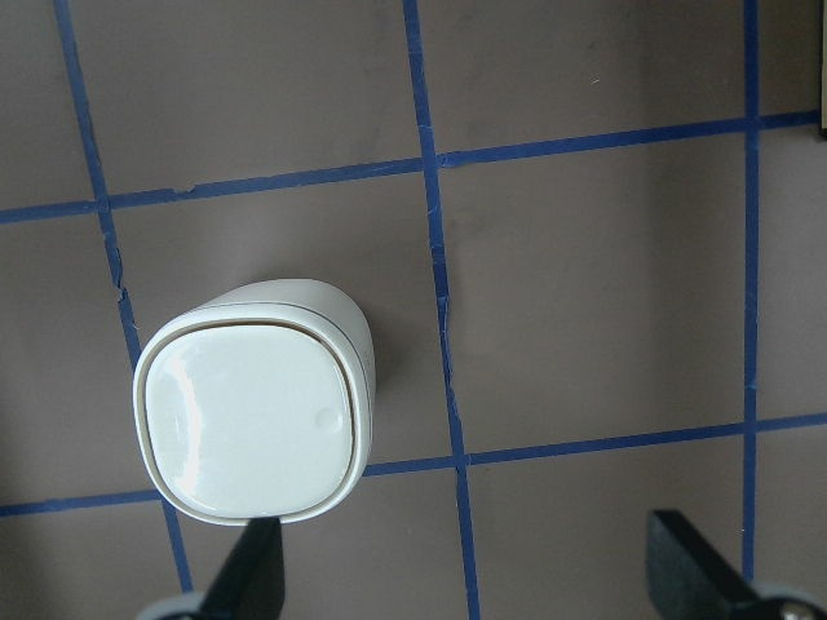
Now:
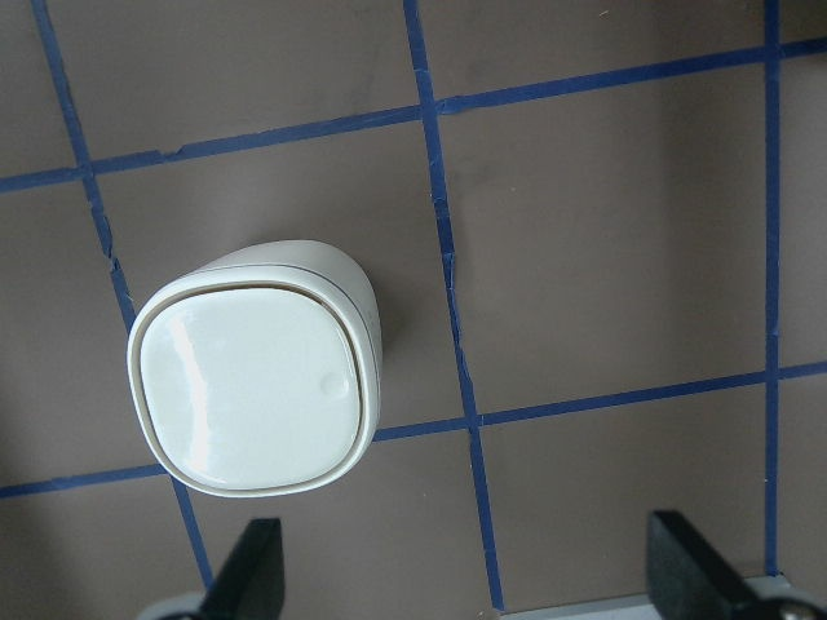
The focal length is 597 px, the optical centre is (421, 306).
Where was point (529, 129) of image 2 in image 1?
[523, 185]
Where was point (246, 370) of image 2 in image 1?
[245, 402]
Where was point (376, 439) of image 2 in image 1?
[366, 474]
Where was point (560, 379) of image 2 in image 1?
[546, 422]
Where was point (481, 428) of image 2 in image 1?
[468, 467]
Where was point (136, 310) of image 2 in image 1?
[142, 340]
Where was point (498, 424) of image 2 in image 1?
[484, 464]
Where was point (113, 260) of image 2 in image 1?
[121, 290]
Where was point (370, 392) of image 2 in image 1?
[362, 428]
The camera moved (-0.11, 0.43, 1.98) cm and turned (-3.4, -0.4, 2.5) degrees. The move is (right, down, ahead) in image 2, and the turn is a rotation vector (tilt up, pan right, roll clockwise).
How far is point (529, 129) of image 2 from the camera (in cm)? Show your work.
In image 1: (523, 185)
Lens distortion: small
Without the rotation = (523, 185) rotated by (3.4, 0.4, -2.5) degrees = (523, 143)
Disparity in y = 143 − 129 = 14 px
Pixels from centre = 143 − 306 = -163 px
Depth = (focal length × move down − pixels from centre × move ahead) / disparity = (597 × 0.43 − (-163) × 1.98) / 14 = (256.71 − (-322.74)) / 14 = 579.45 / 14 = 41.4 cm
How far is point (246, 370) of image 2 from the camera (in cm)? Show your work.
In image 1: (245, 402)
Lens distortion: small
Without the rotation = (245, 402) rotated by (3.4, 0.4, -2.5) degrees = (254, 373)
Disparity in x = 254 − 246 = 8 px, too small to triangulate
Depth by eye ≈ 31.6 cm
